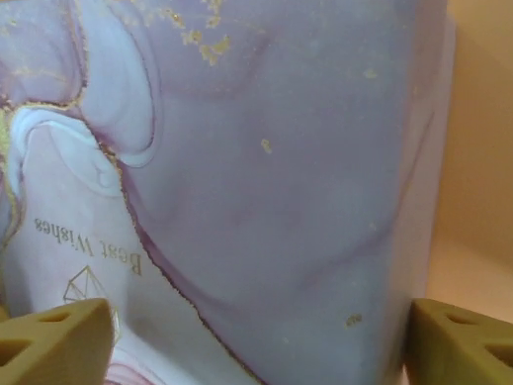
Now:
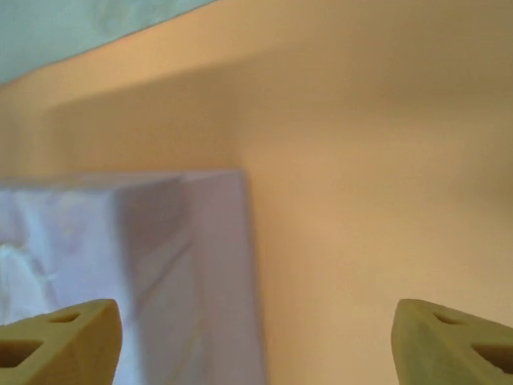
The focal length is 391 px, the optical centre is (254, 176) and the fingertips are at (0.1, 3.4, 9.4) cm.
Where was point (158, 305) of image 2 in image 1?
[408, 212]
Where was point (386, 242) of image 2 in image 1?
out of view
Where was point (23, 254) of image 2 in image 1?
[71, 119]
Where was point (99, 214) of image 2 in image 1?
out of view
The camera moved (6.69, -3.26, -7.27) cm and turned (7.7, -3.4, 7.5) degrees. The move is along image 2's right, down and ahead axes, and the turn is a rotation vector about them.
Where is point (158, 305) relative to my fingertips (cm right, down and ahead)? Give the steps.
Same point in image 1: (408, 212)
Lens distortion: small
With the camera's turn undone = (408, 212) rotated by (-7.7, 3.4, -7.5) degrees = (446, 244)
Shift in x = 446 - 158 = 288 px
Pixels from centre = 446 - 254 = 192 px
Depth = (focal length × move right - pixels from centre × move ahead) / shift = (391 × 6.69 - 192 × (-7.27)) / 288 = (2615.79 - (-1395.84)) / 288 = 4011.63 / 288 = 13.9 cm
Right of the camera = (x - centre x) × depth / focal length = (158 - 254) × 13.9 / 391 = -3.4 cm
Down from the camera = (y - centre y) × depth / focal length = (305 - 176) × 13.9 / 391 = 4.6 cm
Offset = (right, down, depth) - fingertips = (-3.4, 4.6, 13.9) - (0.1, 3.4, 9.4) = (-3.5, 1.2, 4.5) cm
Between the fingers? no
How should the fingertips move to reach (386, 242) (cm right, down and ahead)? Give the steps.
Same point in image 1: out of view, so can't triangulate
Depth by eye ≈ 14.1 cm
Right of the camera = (x - centre x) × depth / focal length = (386 - 254) × 14.1 / 391 = 4.8 cm
Down from the camera = (y - centre y) × depth / focal length = (242 - 176) × 14.1 / 391 = 2.4 cm
Offset = (right, down, depth) - fingertips = (4.8, 2.4, 14.1) - (0.1, 3.4, 9.4) = (4.7, -1.0, 4.7) cm
Between the fingers? no
